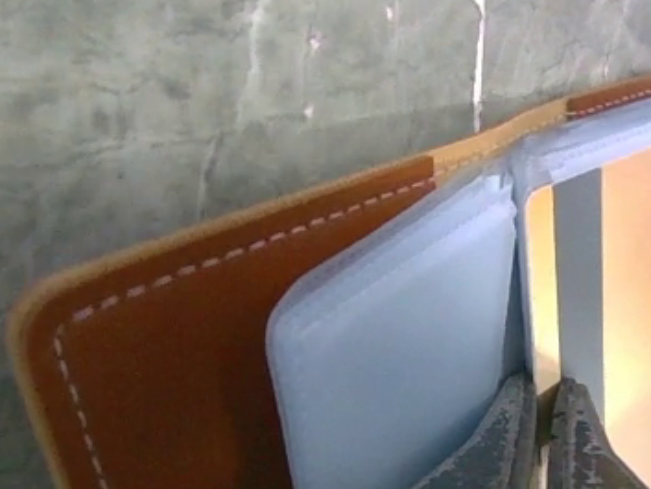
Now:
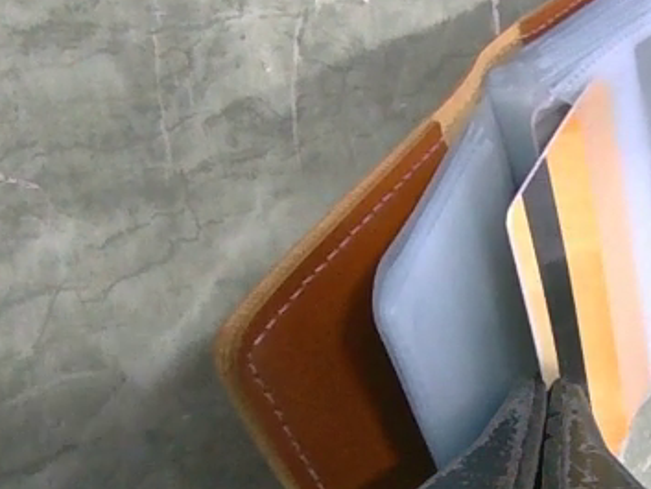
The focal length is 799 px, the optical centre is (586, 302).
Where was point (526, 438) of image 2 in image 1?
on the gripper
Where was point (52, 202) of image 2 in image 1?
out of view
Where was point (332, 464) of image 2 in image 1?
moved
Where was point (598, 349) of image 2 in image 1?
out of view
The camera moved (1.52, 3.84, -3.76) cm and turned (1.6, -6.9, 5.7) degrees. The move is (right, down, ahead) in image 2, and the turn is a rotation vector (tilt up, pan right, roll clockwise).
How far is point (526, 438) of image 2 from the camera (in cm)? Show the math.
Same point in image 1: it moves with the camera, so can't triangulate
Depth ≈ 11.0 cm
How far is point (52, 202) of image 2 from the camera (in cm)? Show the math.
Same point in image 1: out of view, so can't triangulate
Depth ≈ 11.9 cm
